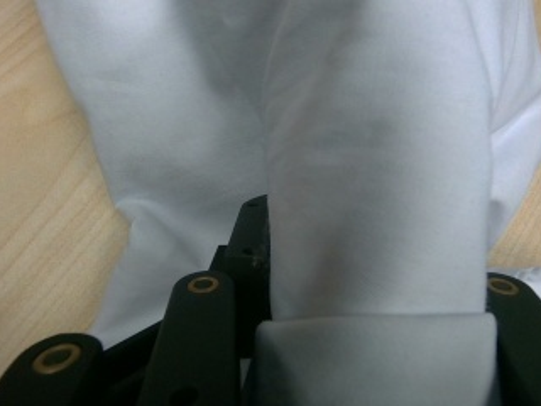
### Is the camera more than 4.7 cm away from the cloth at pixel column 379, row 185?
Yep

### Of the two, point column 484, row 305 and point column 224, row 124, which one is farther back? Tell me briefly.
That's point column 224, row 124.

### Estimate the distance that separates point column 0, row 259 and the cloth at pixel column 379, row 185. Tell me briefly.
They're about 12.3 cm apart.

### depth from camera for point column 0, row 259
Tell me briefly.
The camera is 12.3 cm from point column 0, row 259.

### Which is further into the scene, point column 406, row 192 or point column 190, row 26? Tell me briefly.
Point column 190, row 26 is the more distant one.

### How far away does point column 479, row 208 sit from the point where this was shot? Tell me briefly.
Somewhere near 6.3 cm.

### So how far away from us is point column 303, row 117 in this picture? Tell me briefly.
Approximately 7.2 cm.

